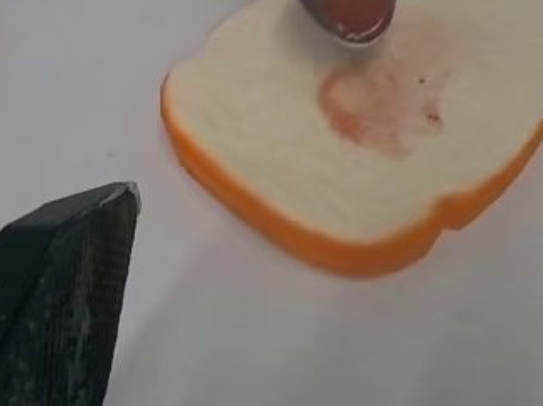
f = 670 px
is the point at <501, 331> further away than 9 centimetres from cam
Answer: yep
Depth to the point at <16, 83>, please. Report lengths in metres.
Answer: approximately 0.222 metres
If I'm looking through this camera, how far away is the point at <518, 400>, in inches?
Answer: approximately 6.0 inches
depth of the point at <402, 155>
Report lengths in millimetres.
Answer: approximately 184 millimetres
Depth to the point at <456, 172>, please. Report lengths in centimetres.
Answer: approximately 17.9 centimetres
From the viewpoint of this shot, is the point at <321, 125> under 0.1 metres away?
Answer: nope
